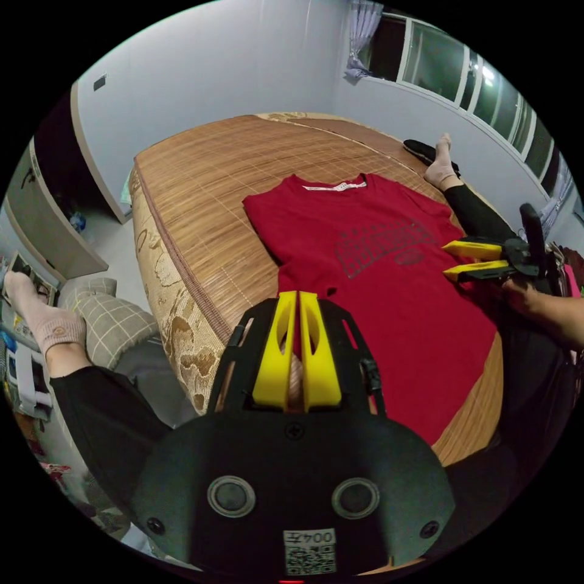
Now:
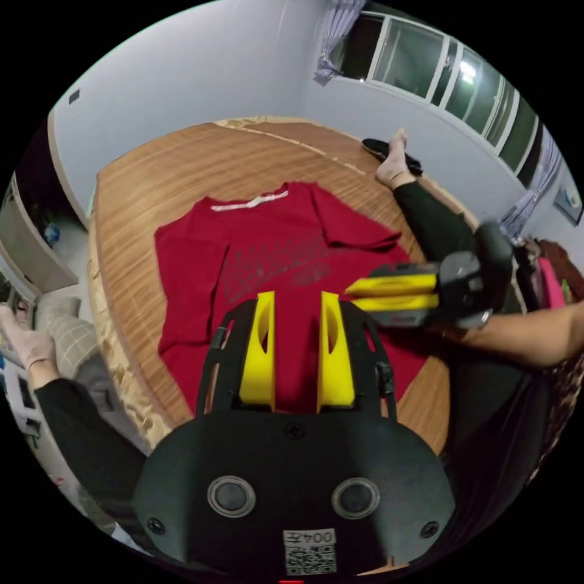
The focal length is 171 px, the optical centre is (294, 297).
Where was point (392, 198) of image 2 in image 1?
[444, 199]
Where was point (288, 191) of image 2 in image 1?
[366, 182]
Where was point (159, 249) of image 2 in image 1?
[255, 217]
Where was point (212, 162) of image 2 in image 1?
[274, 148]
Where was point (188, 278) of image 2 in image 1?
[301, 249]
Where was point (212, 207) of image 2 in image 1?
[302, 186]
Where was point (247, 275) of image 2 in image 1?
[359, 254]
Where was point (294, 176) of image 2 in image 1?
[362, 169]
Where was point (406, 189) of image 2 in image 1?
[456, 191]
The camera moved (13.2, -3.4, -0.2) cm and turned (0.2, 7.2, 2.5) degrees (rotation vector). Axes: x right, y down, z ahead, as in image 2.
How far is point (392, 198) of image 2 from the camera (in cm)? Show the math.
Same point in image 1: (444, 199)
Lens distortion: too large to triangulate
Depth by eye ≈ 47.8 cm
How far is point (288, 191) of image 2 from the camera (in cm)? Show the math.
Same point in image 1: (366, 182)
Lens distortion: too large to triangulate
Depth by eye ≈ 36.2 cm
